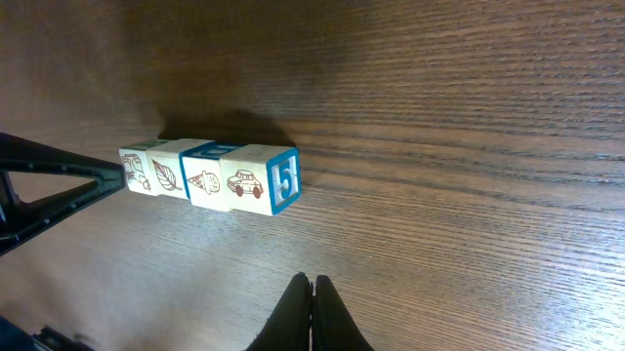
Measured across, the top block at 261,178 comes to 4.1 centimeters.
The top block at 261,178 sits 15.4 centimeters from the camera.
